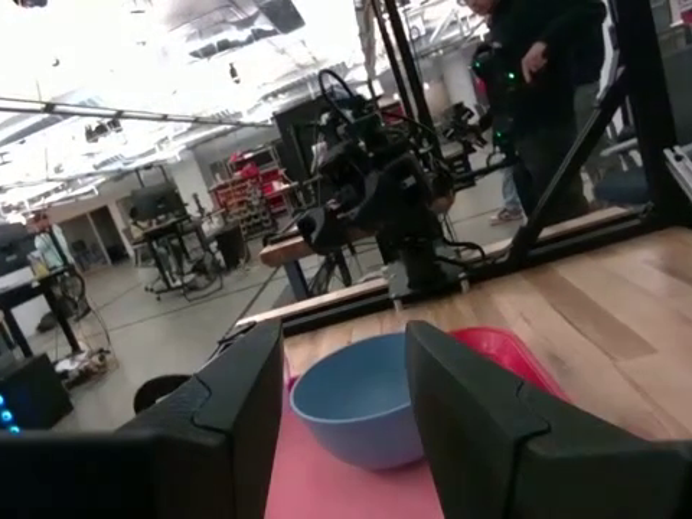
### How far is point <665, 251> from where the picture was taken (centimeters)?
It's 62.1 cm away.

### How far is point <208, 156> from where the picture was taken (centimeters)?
It's 558.7 cm away.

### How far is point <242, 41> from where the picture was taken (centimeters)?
It's 492.9 cm away.

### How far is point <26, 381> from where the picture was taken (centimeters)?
It's 292.1 cm away.

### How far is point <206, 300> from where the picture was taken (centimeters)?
It's 486.4 cm away.

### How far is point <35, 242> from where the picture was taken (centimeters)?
It's 379.4 cm away.

